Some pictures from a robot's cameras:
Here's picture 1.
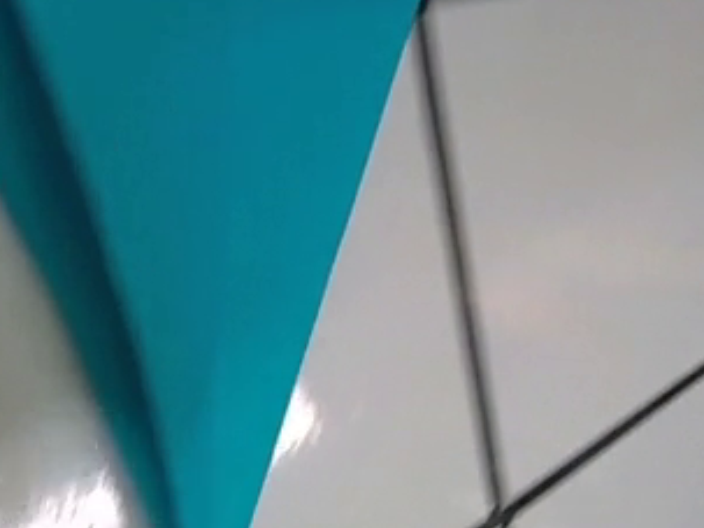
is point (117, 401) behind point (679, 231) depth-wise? Nope
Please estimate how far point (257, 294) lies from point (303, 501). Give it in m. 0.035m
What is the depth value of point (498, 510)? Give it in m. 0.178m
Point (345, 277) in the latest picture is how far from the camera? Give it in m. 0.149m
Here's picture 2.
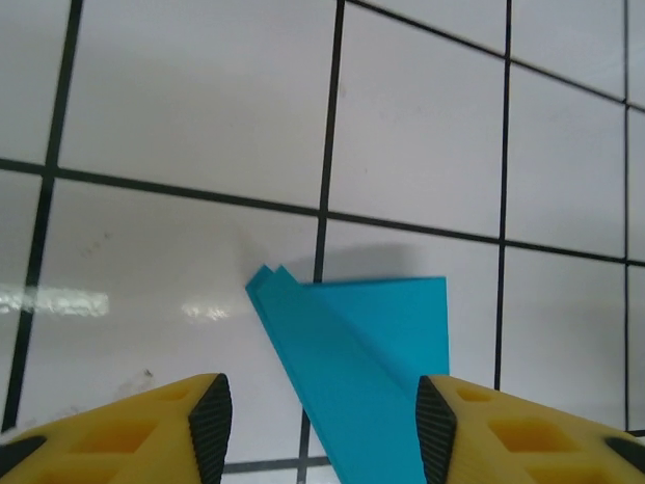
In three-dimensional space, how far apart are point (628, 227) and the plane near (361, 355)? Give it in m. 0.202m
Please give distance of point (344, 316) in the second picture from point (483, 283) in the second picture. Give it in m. 0.081m
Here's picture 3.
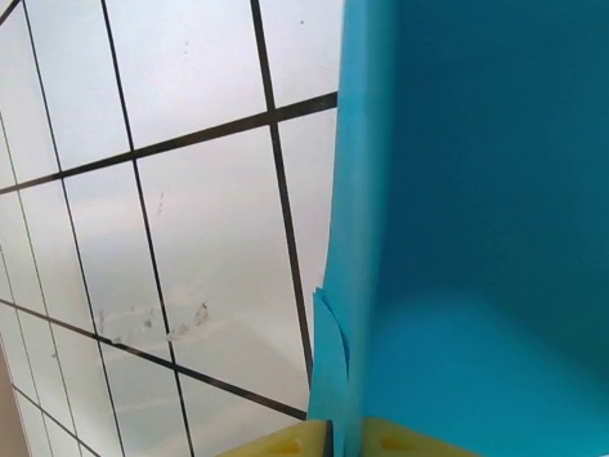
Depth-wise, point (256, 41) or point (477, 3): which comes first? Point (477, 3)
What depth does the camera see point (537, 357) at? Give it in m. 0.101m
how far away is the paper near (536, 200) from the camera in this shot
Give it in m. 0.096m
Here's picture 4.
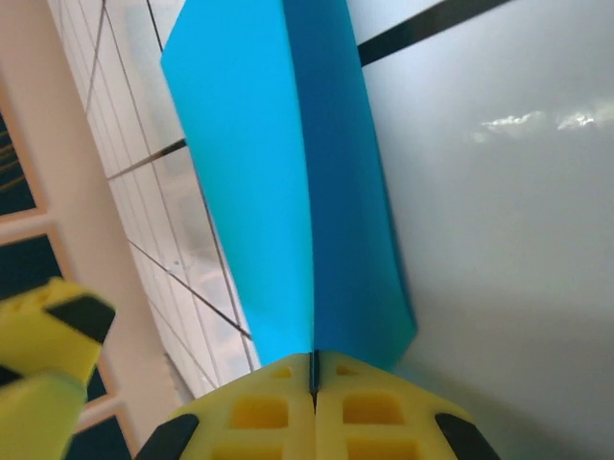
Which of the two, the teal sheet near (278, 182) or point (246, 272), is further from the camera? Point (246, 272)
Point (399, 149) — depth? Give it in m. 0.070m
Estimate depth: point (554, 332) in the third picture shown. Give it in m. 0.097m
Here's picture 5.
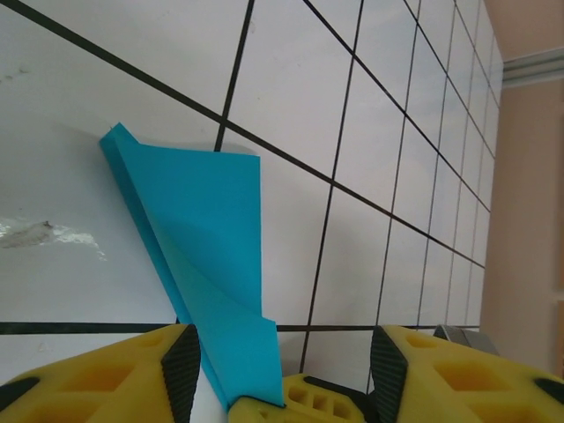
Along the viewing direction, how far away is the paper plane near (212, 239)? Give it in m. 0.167m
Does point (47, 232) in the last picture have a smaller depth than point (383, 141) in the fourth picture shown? Nope
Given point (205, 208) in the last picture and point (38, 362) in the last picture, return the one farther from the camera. Point (205, 208) in the last picture
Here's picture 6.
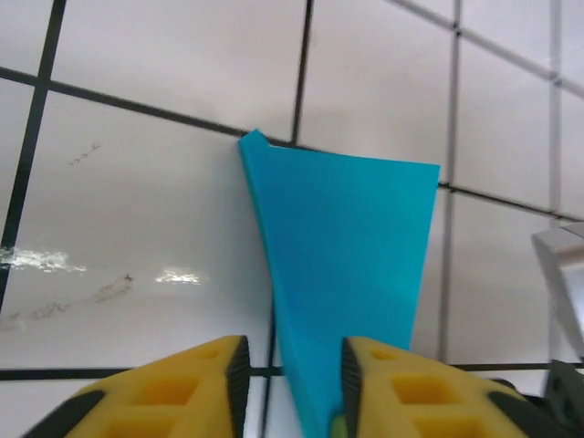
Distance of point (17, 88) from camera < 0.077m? Nope
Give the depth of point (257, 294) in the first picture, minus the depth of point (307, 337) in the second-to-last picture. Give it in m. -0.092m
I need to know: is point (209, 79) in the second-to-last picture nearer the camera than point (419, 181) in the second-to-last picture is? Yep
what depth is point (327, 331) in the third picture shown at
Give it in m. 0.151m
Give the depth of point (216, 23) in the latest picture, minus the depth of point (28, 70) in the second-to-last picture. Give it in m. 0.044m
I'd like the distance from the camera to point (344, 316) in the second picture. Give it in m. 0.165m
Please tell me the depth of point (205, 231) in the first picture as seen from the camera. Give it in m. 0.132m
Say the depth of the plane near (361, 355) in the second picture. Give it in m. 0.161m
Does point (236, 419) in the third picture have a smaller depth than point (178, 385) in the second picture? Nope
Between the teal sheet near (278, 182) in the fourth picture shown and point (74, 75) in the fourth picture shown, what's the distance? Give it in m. 0.594m
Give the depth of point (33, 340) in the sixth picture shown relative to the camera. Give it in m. 0.121m
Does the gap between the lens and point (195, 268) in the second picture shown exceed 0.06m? Yep
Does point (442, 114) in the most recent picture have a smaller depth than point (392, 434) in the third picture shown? Nope
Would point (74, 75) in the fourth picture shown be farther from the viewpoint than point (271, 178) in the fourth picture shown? Yep
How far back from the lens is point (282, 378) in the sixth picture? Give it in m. 0.157m
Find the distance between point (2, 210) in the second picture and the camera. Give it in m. 0.130m
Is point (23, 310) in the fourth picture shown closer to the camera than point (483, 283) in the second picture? Yep
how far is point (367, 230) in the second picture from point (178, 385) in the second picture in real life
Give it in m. 0.115m
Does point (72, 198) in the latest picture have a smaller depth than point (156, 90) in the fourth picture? Yep
